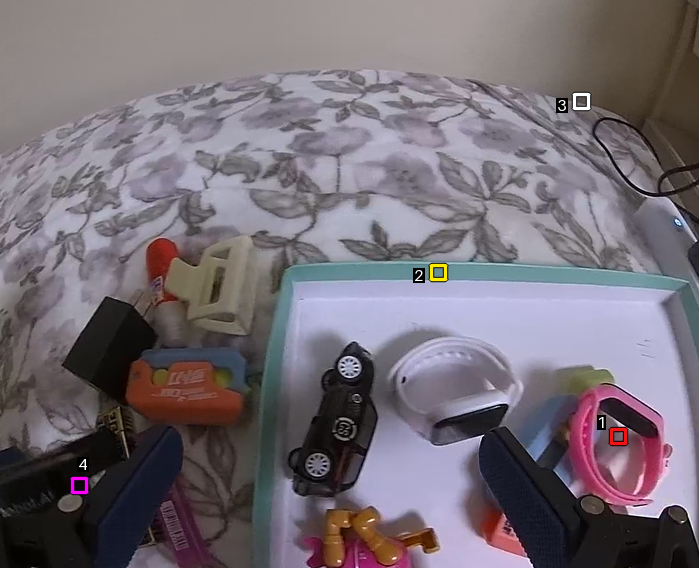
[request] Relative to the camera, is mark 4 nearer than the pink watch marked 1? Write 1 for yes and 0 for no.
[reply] 1
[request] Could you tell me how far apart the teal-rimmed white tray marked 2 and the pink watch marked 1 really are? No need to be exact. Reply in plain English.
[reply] Roughly 14 centimetres.
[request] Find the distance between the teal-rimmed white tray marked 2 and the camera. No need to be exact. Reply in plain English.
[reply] Estimated at 19 centimetres.
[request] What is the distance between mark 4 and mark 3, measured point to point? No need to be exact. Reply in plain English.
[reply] Around 63 centimetres.
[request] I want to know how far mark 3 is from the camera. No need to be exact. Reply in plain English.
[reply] Around 39 centimetres.
